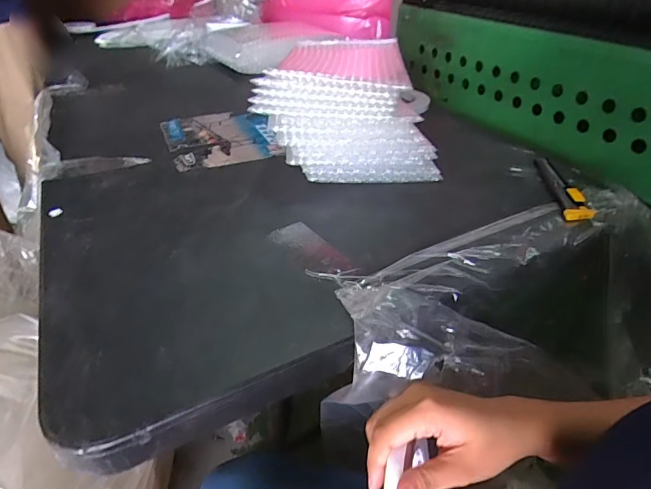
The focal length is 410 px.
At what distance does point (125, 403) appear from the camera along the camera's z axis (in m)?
0.292

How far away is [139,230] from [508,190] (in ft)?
1.554

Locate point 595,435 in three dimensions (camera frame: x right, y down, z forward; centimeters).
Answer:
(20.4, 14.4, 30.9)

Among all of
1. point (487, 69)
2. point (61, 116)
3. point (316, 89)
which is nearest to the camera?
point (316, 89)

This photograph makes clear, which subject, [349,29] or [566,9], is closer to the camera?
[566,9]

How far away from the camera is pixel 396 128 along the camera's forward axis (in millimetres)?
528

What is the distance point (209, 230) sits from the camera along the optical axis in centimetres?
45.6

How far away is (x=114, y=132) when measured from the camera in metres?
0.661

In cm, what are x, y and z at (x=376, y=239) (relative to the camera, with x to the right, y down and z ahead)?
(5.5, -0.5, 44.1)

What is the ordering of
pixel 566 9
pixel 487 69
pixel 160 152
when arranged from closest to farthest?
1. pixel 160 152
2. pixel 566 9
3. pixel 487 69

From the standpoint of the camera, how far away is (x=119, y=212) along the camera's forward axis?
1.605 feet

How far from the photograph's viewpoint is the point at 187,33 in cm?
95.7

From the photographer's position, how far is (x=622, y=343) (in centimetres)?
43.9

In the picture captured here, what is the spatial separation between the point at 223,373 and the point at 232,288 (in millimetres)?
95

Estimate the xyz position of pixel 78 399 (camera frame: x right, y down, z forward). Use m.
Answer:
(-0.177, 0.111, 0.293)

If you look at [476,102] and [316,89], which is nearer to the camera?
[316,89]

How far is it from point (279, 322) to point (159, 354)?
0.101 meters

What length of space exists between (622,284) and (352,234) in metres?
0.327

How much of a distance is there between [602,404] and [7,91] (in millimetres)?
1386

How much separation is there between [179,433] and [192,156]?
1.362 feet

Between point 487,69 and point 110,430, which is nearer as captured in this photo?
point 110,430

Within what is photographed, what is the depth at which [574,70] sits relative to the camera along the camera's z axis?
74.6cm

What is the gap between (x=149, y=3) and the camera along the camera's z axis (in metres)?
1.467
